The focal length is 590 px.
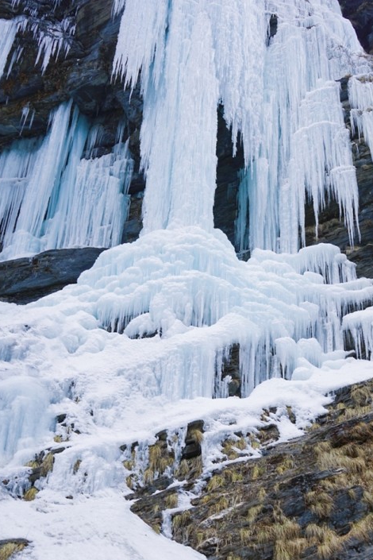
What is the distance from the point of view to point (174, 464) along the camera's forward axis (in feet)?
25.3

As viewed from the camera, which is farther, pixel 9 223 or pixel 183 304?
pixel 9 223

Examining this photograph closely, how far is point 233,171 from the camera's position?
50.6 feet

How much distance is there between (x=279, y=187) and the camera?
14.0 meters

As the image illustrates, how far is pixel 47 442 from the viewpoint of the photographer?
8.04 m

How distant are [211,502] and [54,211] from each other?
10.5 meters

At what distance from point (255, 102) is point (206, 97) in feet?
4.26

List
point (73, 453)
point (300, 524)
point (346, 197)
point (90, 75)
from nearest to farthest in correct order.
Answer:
point (300, 524) → point (73, 453) → point (346, 197) → point (90, 75)

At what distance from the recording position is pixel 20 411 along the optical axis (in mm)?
8232

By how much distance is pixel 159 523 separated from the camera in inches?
262

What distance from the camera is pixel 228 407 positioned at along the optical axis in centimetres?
861

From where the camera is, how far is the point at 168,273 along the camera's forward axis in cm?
1127

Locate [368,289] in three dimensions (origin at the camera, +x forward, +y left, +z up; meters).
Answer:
(11.07, -3.43, -0.18)

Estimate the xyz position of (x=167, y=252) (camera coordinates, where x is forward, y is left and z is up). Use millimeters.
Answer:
(11638, 380, 552)

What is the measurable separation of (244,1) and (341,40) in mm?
3181

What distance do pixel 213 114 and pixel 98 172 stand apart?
11.3 feet

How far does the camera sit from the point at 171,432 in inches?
318

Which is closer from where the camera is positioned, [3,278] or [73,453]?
[73,453]

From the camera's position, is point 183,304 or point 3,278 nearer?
point 183,304

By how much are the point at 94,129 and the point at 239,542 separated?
12.6 meters

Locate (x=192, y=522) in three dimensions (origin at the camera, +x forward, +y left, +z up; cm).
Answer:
(664, -7, -262)

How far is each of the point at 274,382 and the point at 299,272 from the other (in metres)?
3.43

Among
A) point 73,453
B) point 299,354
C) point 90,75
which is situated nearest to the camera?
point 73,453
